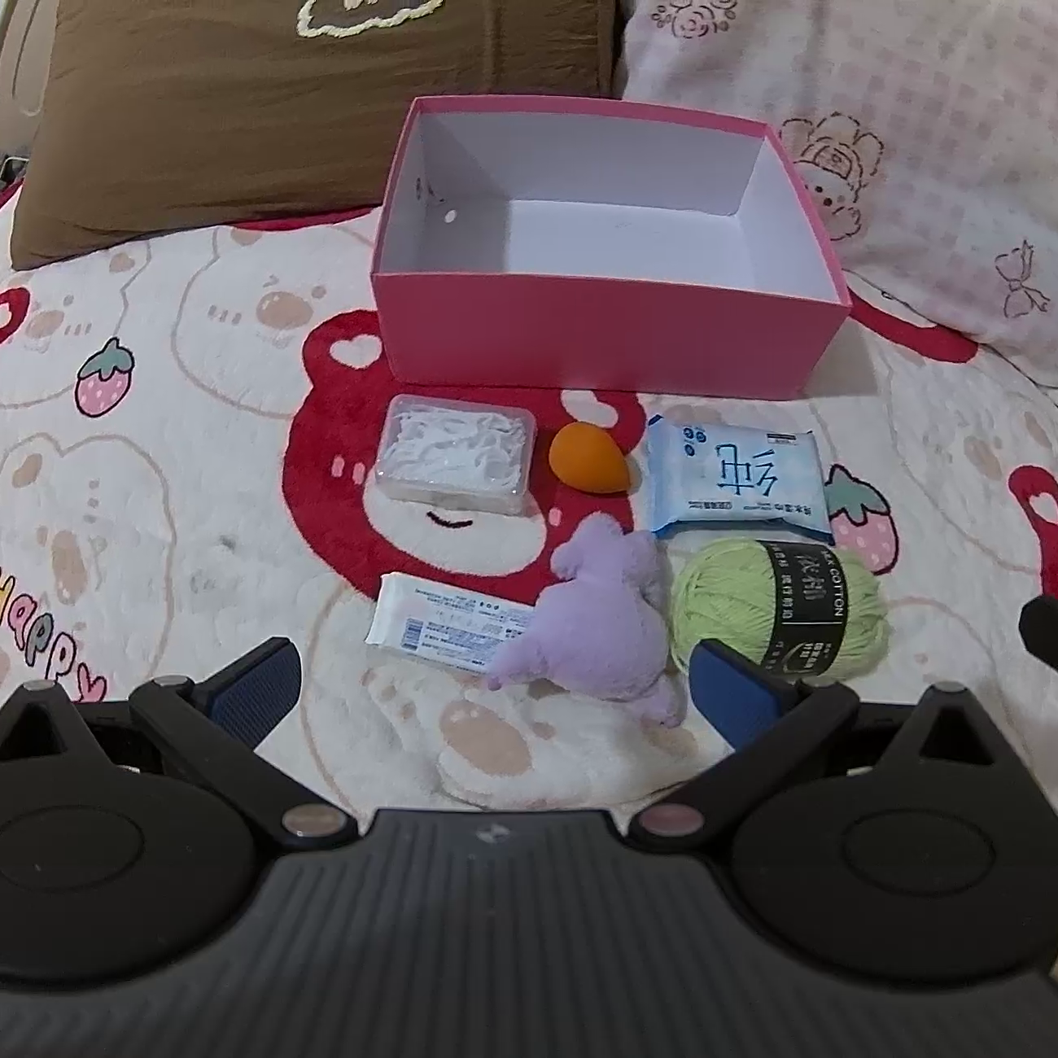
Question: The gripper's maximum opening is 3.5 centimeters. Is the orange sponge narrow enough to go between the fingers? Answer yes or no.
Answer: no

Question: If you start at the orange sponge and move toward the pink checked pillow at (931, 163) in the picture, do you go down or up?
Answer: up

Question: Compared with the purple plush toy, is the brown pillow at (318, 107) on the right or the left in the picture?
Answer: left

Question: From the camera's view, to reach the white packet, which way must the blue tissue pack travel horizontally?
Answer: left

